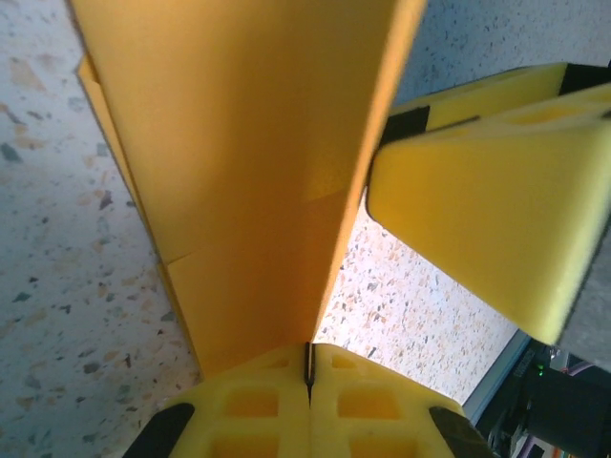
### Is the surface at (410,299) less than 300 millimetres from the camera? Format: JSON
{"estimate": true}

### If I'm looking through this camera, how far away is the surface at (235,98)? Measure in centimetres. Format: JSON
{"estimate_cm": 7.5}

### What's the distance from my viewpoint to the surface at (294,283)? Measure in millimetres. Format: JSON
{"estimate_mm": 96}

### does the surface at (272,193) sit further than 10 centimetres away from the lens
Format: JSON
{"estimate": false}

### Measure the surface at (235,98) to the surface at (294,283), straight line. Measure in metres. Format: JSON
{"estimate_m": 0.047}

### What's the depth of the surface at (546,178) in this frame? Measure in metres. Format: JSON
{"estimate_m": 0.052}

